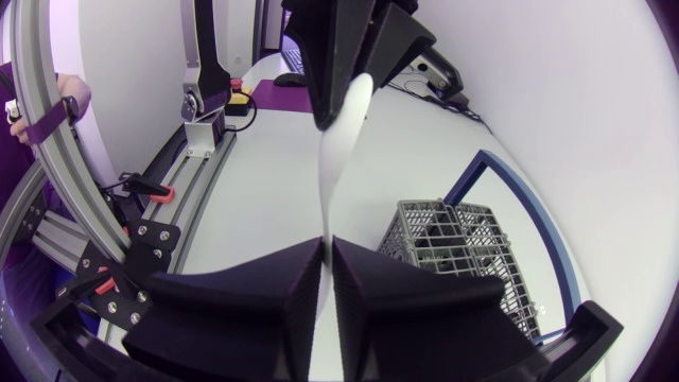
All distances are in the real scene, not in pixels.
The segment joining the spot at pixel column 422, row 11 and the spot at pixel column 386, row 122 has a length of 134.9 cm.
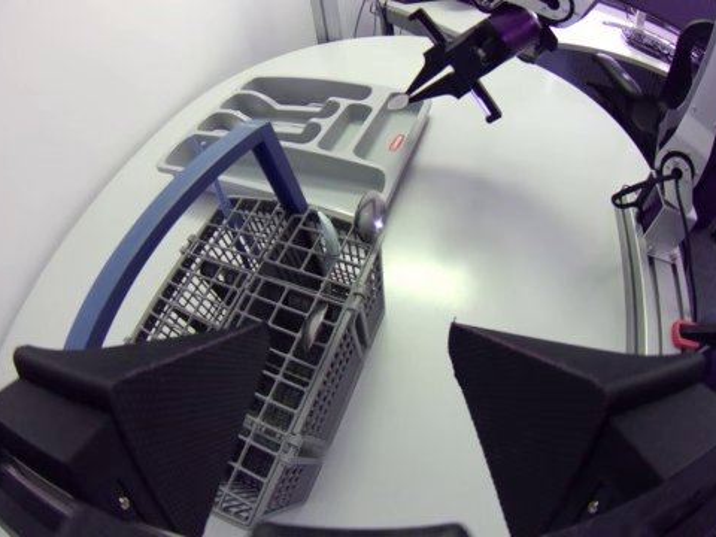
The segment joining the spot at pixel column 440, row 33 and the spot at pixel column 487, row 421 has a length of 38.7 cm.
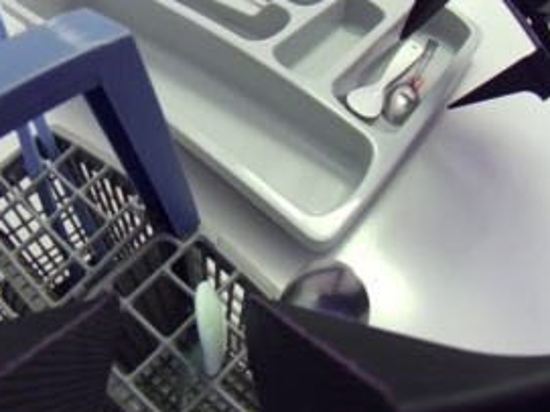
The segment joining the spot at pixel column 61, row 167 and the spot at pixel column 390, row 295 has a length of 20.4 cm.
